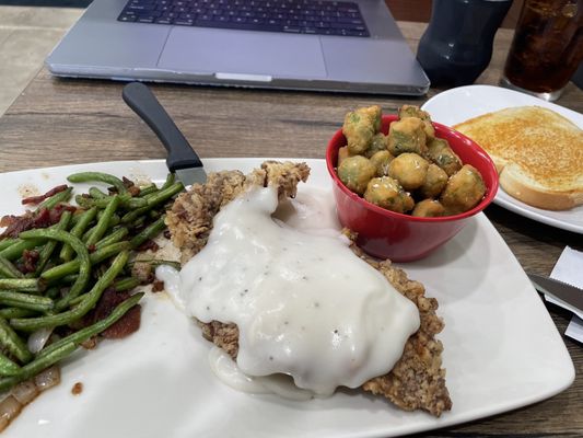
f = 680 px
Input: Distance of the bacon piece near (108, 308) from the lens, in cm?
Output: approx. 37.8 centimeters
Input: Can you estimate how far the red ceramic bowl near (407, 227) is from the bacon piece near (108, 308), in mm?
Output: approx. 175 millimeters
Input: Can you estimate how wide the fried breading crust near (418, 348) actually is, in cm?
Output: approx. 9.0 centimeters
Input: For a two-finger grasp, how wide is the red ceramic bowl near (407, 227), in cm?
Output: approx. 9.6 centimeters
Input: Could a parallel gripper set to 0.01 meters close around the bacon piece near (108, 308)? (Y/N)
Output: N
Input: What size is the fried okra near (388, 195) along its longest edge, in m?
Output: approx. 0.028 meters
